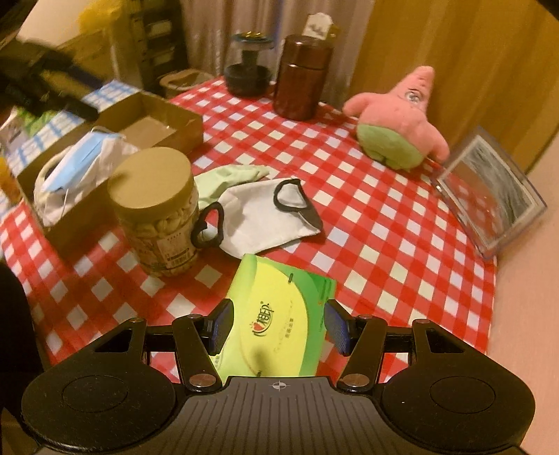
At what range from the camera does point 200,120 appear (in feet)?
1.43

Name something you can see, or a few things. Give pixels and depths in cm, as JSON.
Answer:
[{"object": "green-and-yellow soft tissue pack", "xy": [279, 322], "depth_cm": 22.2}]

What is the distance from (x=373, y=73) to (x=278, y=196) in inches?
16.83

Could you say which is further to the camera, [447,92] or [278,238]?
[447,92]

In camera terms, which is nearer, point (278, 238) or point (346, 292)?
point (346, 292)

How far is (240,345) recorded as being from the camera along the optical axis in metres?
0.20

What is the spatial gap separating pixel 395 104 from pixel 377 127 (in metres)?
0.07

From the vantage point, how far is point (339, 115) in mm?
612

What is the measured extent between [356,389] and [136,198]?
24.0cm

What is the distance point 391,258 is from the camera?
0.38 meters

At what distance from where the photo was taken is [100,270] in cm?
30.9

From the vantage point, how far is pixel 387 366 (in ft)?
0.94

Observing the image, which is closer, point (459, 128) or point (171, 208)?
point (171, 208)

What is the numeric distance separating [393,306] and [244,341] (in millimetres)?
232

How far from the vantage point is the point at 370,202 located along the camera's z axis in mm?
446

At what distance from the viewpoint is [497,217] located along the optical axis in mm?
373

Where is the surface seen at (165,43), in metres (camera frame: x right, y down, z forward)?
(-0.986, -1.727, 1.627)

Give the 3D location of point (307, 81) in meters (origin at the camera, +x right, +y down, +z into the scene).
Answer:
(0.063, -0.351, 0.492)
